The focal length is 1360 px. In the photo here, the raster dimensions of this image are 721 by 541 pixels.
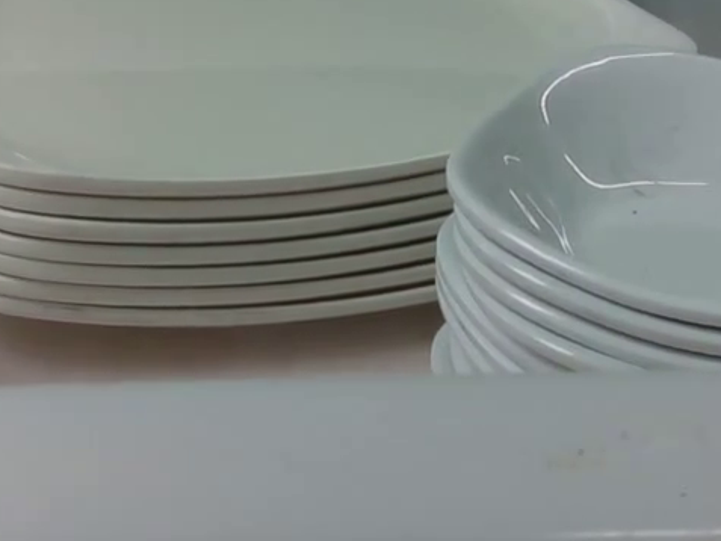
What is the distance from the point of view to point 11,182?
1.131 feet

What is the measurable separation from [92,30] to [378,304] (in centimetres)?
14.9

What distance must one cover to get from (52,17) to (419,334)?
6.72 inches

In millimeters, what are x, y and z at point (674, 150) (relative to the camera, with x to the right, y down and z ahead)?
(82, -31, 355)

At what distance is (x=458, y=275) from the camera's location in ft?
1.00

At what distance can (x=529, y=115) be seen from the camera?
345mm

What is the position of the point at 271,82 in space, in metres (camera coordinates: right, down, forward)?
(-0.028, -0.060, 0.433)

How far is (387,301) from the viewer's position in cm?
38.0

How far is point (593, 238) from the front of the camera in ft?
1.08

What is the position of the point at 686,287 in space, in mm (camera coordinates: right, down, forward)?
(74, 4, 309)

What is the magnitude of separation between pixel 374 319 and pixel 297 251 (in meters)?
0.05

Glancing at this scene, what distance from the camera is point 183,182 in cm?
34.5

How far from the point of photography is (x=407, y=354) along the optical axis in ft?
1.29

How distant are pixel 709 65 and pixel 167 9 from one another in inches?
7.74

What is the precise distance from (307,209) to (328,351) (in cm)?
5.1

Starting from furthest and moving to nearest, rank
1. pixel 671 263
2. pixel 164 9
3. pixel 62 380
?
pixel 164 9 → pixel 62 380 → pixel 671 263

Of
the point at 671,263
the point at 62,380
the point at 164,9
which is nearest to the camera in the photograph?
the point at 671,263

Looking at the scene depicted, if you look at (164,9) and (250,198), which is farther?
(164,9)

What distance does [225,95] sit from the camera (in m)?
0.42

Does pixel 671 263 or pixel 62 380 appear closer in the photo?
pixel 671 263

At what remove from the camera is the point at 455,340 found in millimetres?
313

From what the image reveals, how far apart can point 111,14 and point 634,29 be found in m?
0.17

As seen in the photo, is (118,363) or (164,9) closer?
(118,363)
